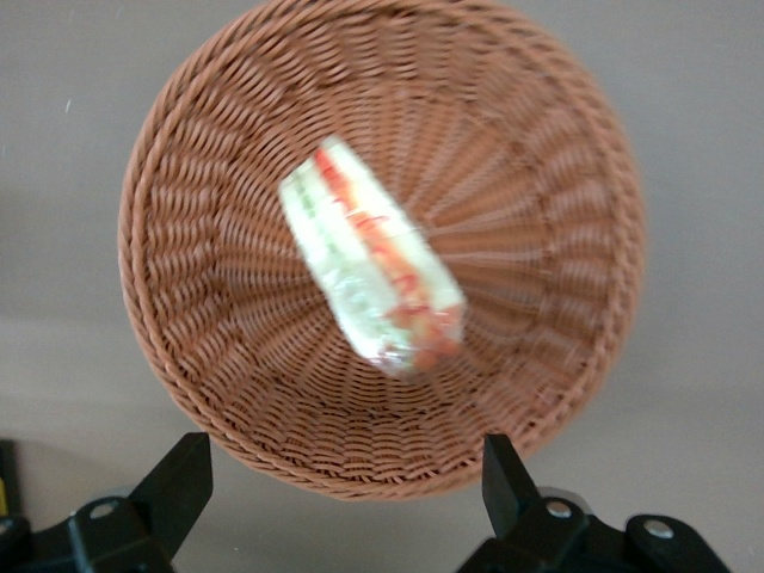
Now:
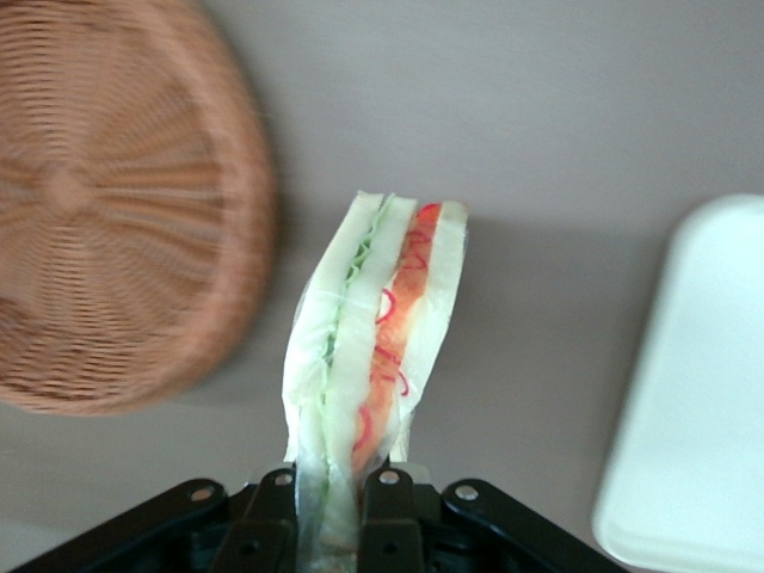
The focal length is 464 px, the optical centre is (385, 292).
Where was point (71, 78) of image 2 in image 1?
[392, 150]
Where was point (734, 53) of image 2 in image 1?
out of view
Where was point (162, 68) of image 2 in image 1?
[499, 137]
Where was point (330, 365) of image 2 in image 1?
out of view
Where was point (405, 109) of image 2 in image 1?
[722, 166]
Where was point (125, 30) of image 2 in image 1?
[467, 103]
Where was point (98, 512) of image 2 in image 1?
out of view
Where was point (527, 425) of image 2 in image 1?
out of view
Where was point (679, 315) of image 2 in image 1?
out of view
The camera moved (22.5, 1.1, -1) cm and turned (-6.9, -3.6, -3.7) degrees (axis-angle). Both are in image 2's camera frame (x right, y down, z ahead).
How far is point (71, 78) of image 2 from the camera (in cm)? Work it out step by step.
Match in image 1: (392, 150)
Lens distortion: small
Without the rotation = (392, 150) rotated by (6.9, 3.6, 3.7) degrees = (434, 87)
Shift in x = 434 - 71 = 363 px
Pixels from centre = 434 - 385 = 49 px
Depth = (focal length * move right - pixels from centre * move ahead) / shift = (464 * 22.5 - 49 * (-1)) / 363 = (10440 - (-49)) / 363 = 10489 / 363 = 28.9 cm
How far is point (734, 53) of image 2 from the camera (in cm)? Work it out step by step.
Match in image 1: out of view, so can't triangulate
Estimated depth ~ 24.8 cm
